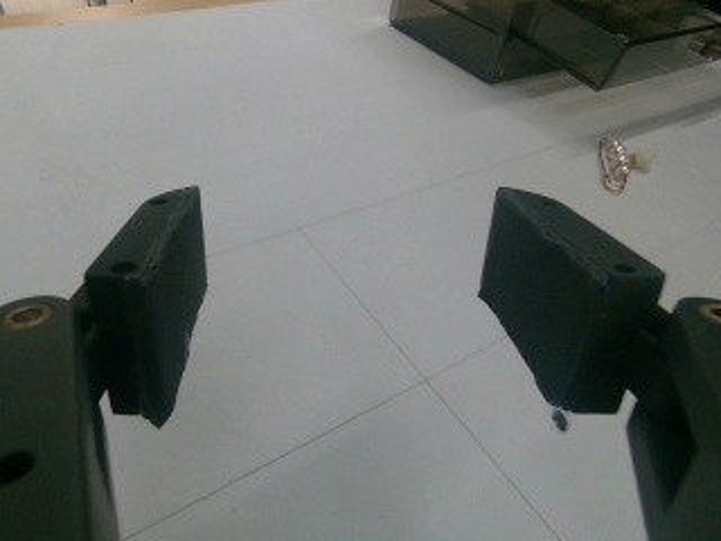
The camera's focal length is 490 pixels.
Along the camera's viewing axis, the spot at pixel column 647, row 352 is 81 mm out.
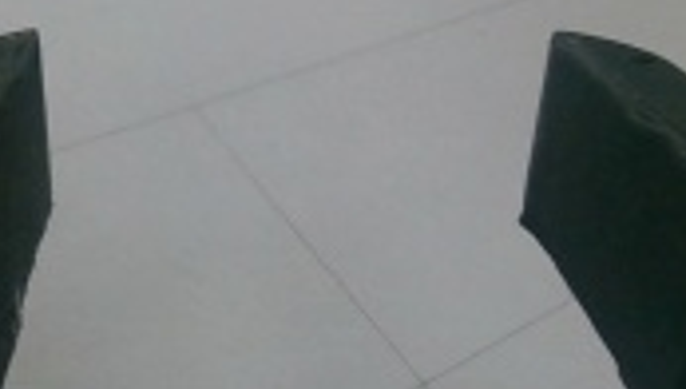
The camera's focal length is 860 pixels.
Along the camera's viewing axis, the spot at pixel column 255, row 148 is 214 mm out.
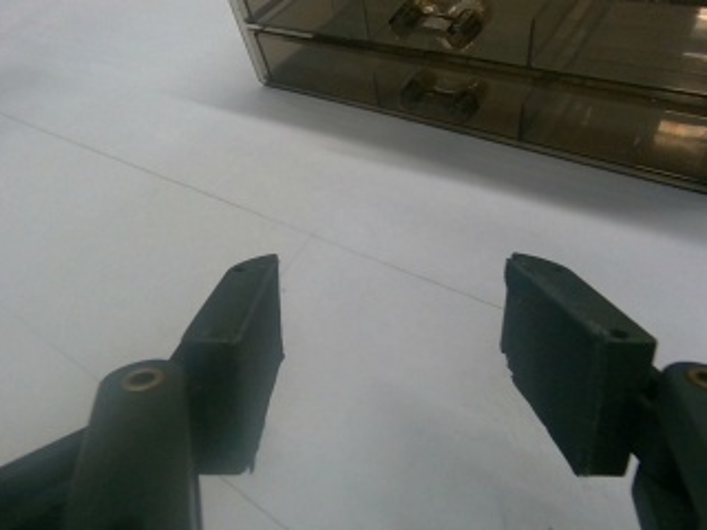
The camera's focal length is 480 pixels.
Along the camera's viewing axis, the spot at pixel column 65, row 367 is 185 mm out.
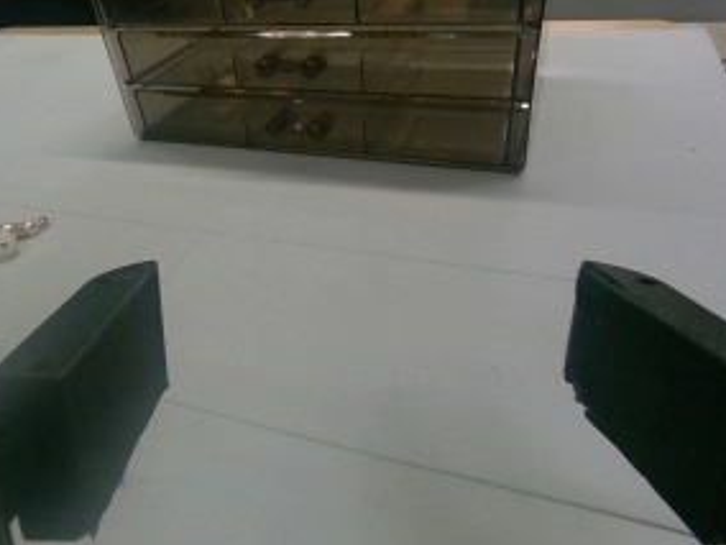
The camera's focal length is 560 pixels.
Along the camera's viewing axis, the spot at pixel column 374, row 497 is 157 mm out.
